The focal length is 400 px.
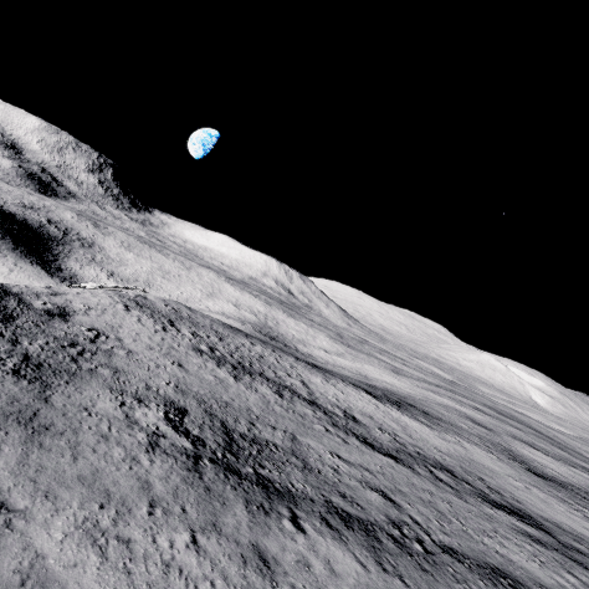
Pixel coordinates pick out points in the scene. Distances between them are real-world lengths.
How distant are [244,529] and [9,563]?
608cm

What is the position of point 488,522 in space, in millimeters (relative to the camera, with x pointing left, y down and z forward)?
(-10864, 12631, 21994)

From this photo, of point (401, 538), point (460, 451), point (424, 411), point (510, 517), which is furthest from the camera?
point (424, 411)

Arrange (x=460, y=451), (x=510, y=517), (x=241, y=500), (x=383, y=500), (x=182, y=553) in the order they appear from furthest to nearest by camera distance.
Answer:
(x=460, y=451)
(x=510, y=517)
(x=383, y=500)
(x=241, y=500)
(x=182, y=553)

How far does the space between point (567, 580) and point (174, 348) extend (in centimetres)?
2757

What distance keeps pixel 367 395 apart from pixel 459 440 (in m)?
11.1

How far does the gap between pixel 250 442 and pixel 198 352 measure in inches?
597

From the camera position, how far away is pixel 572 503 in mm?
35644

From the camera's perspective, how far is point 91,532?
1058cm

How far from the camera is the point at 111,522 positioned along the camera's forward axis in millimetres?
11140

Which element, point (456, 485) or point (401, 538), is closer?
point (401, 538)

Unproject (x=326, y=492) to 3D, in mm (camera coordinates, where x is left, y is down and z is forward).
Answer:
(-1472, 8579, 17740)

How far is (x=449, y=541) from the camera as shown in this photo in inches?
691

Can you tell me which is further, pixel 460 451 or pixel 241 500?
pixel 460 451

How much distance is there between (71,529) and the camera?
411 inches

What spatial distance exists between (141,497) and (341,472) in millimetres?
11385

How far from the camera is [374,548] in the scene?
14.6m

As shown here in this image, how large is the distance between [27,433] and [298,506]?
9676 millimetres

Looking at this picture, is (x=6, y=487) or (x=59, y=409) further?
(x=59, y=409)

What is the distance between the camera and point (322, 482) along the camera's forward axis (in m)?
18.7

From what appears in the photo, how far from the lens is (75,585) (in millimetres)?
9006

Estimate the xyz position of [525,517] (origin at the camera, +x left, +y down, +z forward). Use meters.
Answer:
(-15.36, 14.77, 26.06)

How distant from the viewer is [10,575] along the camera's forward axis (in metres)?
8.72
